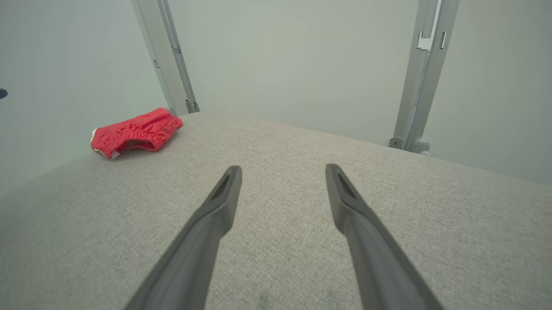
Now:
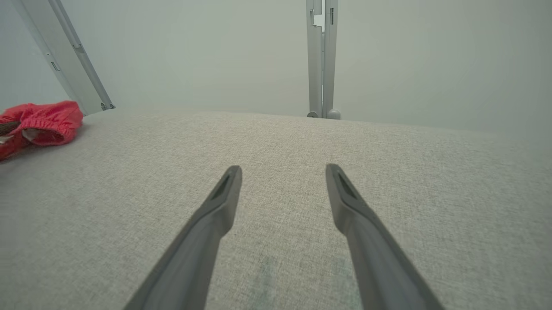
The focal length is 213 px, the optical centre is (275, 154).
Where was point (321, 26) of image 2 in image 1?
[426, 49]
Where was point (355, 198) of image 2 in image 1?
on the gripper
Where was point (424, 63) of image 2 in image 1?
[550, 103]
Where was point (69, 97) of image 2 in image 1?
[163, 93]
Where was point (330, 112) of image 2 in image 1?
[418, 140]
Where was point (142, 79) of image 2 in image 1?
[226, 83]
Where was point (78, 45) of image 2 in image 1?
[176, 47]
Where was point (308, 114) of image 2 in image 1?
[390, 140]
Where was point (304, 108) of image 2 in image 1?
[387, 132]
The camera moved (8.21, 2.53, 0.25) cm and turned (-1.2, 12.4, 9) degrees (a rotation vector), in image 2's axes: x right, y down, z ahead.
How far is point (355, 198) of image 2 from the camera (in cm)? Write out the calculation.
In image 1: it moves with the camera, so can't triangulate
Depth by eye ≈ 8.6 cm
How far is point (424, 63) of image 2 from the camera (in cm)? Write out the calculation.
In image 1: (550, 103)
Lens distortion: too large to triangulate
Depth by eye ≈ 49.6 cm
